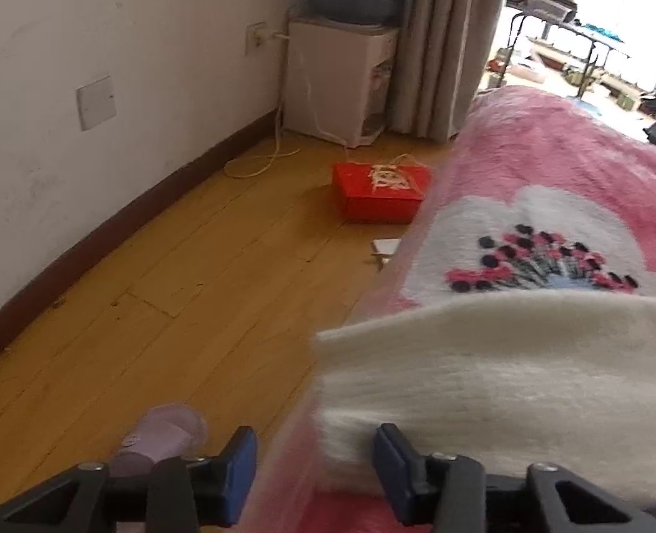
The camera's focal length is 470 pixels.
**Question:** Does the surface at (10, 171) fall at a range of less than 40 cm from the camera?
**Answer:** No.

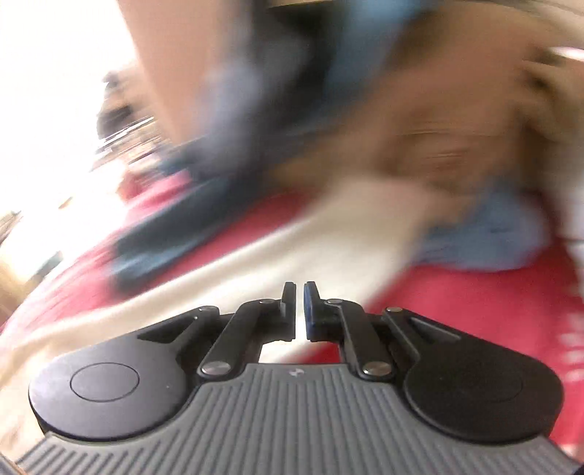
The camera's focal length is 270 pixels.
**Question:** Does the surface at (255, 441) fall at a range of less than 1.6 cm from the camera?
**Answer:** No.

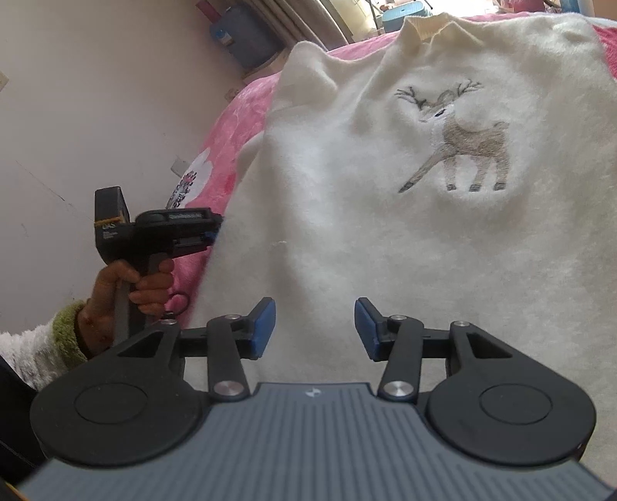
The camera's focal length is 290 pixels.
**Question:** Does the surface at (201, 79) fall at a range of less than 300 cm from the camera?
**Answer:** Yes.

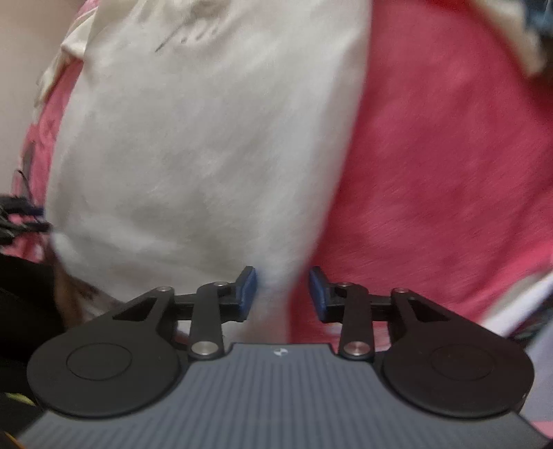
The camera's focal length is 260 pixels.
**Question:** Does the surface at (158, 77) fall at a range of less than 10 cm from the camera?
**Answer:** No.

